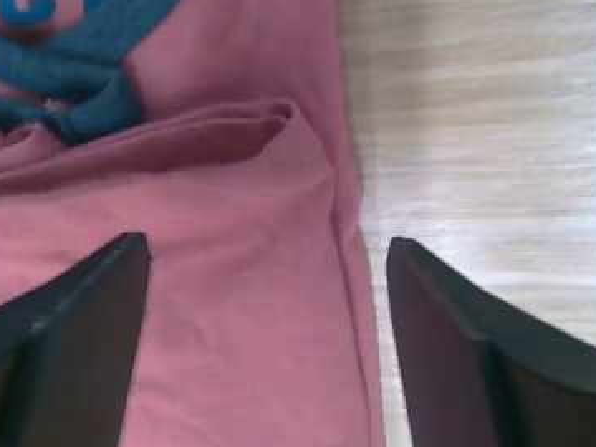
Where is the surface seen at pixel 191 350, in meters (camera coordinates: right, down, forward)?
(-0.036, 0.042, 0.222)

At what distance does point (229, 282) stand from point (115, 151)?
0.055m

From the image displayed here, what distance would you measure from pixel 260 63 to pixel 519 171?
0.264 feet

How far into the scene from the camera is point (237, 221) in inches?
7.70

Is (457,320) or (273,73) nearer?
(457,320)

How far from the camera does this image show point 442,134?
0.617 ft

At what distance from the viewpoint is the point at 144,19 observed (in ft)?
0.609

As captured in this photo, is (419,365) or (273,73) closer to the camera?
(419,365)

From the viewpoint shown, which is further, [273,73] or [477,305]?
[273,73]

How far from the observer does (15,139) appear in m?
0.200

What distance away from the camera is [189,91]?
19.3cm

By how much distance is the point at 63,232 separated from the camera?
0.672 ft

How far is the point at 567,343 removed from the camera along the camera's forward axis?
8.6cm

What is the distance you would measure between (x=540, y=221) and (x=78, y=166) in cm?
14.0

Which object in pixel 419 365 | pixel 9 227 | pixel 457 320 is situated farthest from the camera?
pixel 9 227

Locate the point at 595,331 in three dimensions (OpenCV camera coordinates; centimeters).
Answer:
(9.0, 3.3, 20.2)

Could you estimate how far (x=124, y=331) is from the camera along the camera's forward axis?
0.423 feet

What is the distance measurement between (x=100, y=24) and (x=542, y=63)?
12.7cm

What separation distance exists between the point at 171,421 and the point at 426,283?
152 mm

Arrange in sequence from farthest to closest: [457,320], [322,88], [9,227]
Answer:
[9,227] → [322,88] → [457,320]

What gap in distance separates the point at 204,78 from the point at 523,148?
95mm

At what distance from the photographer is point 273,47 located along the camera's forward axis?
183mm

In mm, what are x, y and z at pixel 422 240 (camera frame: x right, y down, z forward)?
(38, 5, 203)
